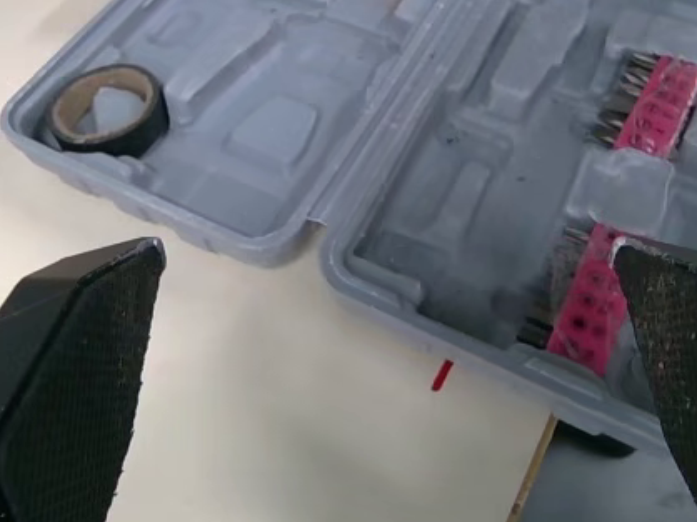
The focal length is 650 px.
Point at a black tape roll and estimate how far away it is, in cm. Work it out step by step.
Position in the image: (132, 139)
Endpoints: (49, 110), (165, 110)
Size in the image = 165 − 49 = 116 px
True size ≈ 4.3 cm
Distance = focal length × true size / size in the image = 650 × 4.3 / 116 = 24.1 cm
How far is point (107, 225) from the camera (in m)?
0.223
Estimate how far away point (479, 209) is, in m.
0.215
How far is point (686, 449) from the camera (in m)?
0.081
